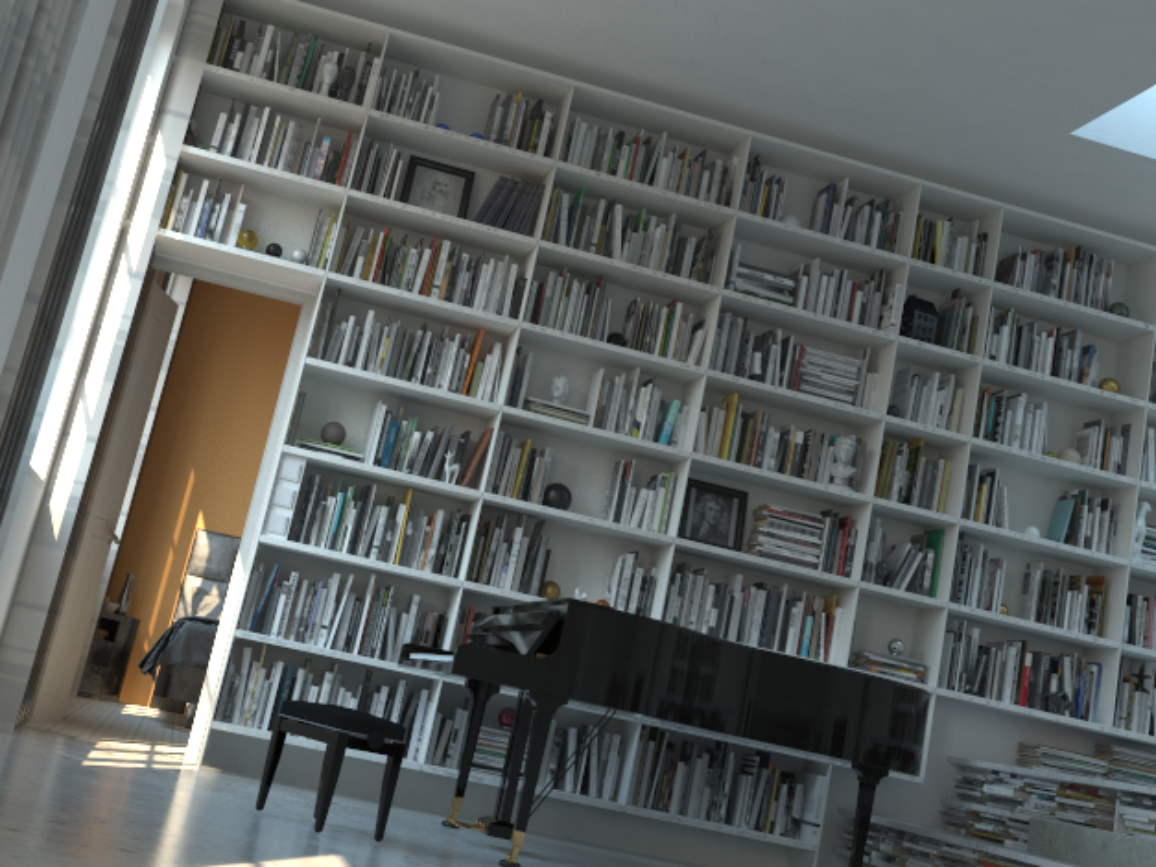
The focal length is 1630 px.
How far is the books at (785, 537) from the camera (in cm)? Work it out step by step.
Edge pixels: (750, 536), (820, 539)
Physical span ≈ 30.9 cm
Span in the image = √((820 - 750)² + (539 - 536)²) = 70 px
Distance from the camera = focal length × physical span / span in the image = 1630 × 30.9 / 70 = 719.5 cm
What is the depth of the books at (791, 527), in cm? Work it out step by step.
Edge pixels: (756, 521), (822, 529)
Physical span ≈ 29.3 cm
Span in the image = √((822 - 756)² + (529 - 521)²) = 66 px
Distance from the camera = focal length × physical span / span in the image = 1630 × 29.3 / 66 = 723.6 cm
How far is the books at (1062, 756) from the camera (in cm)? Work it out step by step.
Edge pixels: (1016, 753), (1108, 766)
Physical span ≈ 41.0 cm
Span in the image = √((1108 - 1016)² + (766 - 753)²) = 93 px
Distance from the camera = focal length × physical span / span in the image = 1630 × 41.0 / 93 = 718.6 cm
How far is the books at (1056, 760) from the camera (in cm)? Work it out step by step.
Edge pixels: (1016, 753), (1107, 765)
Physical span ≈ 40.8 cm
Span in the image = √((1107 - 1016)² + (765 - 753)²) = 92 px
Distance from the camera = focal length × physical span / span in the image = 1630 × 40.8 / 92 = 722.9 cm
